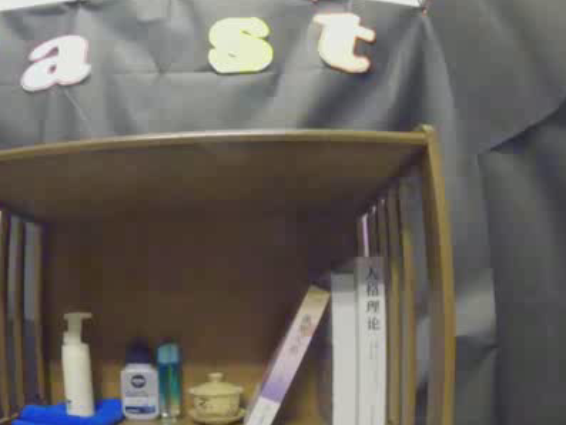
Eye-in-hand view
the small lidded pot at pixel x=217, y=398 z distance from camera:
24.8 in
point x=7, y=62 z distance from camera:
52.3 in
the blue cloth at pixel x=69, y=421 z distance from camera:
21.5 in
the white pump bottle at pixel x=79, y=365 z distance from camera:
24.9 in
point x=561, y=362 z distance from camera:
32.2 in
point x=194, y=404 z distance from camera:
25.3 in
